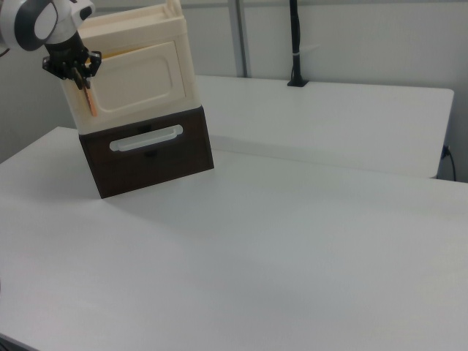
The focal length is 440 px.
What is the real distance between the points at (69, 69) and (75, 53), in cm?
6.7
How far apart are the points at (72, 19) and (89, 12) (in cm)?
4.8
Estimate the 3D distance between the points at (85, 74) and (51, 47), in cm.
12.2
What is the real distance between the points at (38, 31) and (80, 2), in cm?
17.4
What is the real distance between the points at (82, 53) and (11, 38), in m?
0.222
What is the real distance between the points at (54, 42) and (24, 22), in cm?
14.3
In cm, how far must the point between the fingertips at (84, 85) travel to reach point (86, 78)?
3.6
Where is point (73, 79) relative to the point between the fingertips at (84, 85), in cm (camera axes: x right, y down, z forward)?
-1.2, -0.7, -4.2
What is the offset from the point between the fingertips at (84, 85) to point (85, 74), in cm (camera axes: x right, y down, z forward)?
2.0, -1.6, -4.8
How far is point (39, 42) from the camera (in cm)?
79.2
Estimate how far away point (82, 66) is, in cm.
101.1
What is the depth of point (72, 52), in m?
0.941
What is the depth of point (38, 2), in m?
0.767
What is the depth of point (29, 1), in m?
0.758
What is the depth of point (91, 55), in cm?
99.3
